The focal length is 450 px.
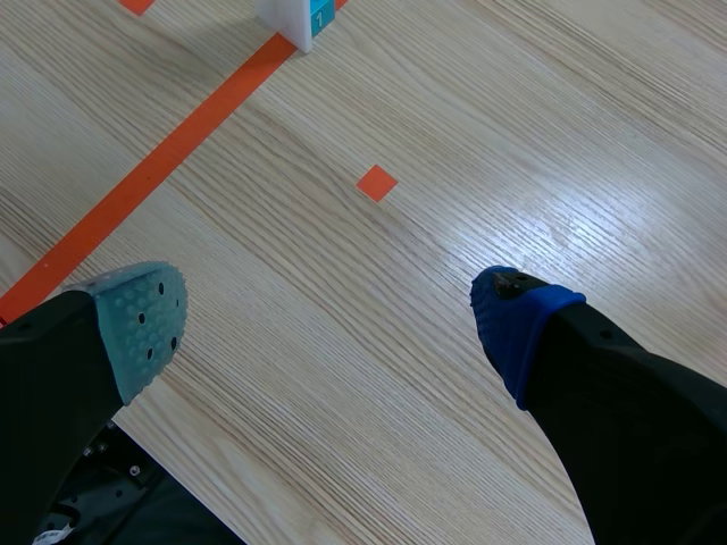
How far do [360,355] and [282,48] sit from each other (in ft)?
0.730

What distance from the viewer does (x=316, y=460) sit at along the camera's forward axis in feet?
0.826

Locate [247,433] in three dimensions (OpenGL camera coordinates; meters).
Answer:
(-0.070, -0.094, -0.254)

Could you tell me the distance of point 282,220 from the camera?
0.284 meters

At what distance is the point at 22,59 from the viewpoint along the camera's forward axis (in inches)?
11.99

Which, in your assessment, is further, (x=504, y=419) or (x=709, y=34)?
(x=709, y=34)

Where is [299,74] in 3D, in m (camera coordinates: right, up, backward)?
(-0.050, 0.137, -0.310)

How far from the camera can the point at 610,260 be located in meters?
0.287

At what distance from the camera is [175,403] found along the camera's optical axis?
25.6 cm

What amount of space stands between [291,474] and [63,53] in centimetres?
32.2

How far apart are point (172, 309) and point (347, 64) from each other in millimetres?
257

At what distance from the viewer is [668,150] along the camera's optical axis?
0.309 meters

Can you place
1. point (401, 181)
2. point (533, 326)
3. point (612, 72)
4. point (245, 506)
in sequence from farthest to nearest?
point (612, 72), point (401, 181), point (245, 506), point (533, 326)

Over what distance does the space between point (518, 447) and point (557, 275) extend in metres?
0.109

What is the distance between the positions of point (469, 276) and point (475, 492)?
0.126m

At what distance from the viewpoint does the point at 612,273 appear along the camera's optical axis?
0.937ft

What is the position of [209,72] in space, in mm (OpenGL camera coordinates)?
(-112, 138, -307)

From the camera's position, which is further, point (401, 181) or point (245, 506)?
point (401, 181)

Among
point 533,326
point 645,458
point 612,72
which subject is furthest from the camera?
point 612,72

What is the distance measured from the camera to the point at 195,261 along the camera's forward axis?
0.276 m

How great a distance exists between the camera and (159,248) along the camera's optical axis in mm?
277

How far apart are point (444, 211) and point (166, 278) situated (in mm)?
211
